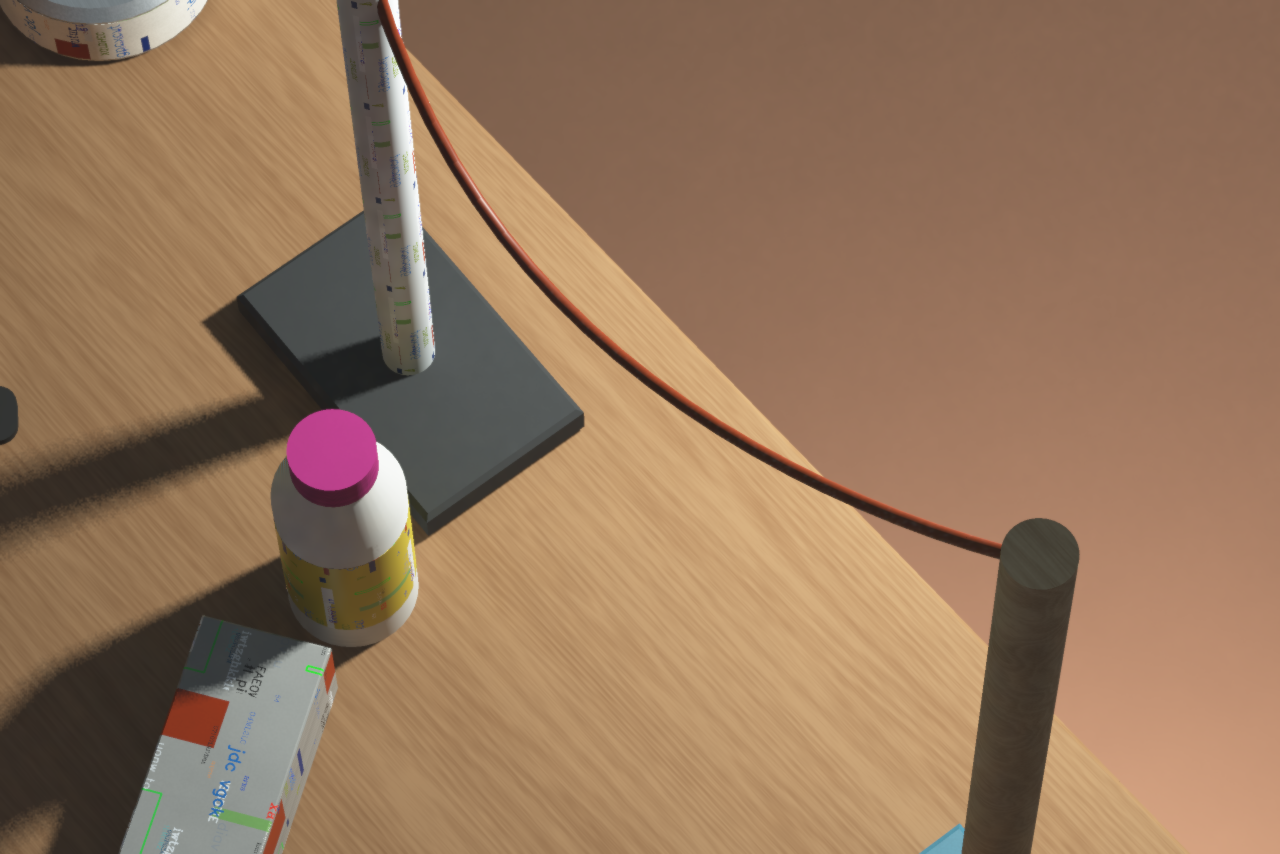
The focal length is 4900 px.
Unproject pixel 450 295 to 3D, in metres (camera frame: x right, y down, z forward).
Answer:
(-0.068, -0.047, 1.755)

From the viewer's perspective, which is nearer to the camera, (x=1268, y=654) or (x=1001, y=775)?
(x=1001, y=775)

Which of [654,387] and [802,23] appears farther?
[802,23]

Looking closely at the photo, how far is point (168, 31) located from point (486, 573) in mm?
247

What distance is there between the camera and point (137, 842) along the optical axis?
1.642 metres

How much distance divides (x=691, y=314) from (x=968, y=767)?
2.645 ft

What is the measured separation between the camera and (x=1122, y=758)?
236.3 centimetres

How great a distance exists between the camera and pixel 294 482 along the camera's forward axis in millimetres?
1626

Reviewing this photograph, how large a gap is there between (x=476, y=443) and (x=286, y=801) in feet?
0.499

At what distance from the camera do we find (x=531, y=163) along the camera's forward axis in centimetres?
251.1

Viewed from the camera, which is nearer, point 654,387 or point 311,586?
point 654,387

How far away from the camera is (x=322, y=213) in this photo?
70.39 inches

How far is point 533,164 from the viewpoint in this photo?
2.511m

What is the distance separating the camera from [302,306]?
5.755 feet

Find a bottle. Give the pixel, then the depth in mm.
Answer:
(344, 531), 1636 mm

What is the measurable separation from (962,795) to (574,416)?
0.194m

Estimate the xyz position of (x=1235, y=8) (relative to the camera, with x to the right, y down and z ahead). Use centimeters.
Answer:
(31.0, -21.8, 254.7)

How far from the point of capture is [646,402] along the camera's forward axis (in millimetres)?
1752
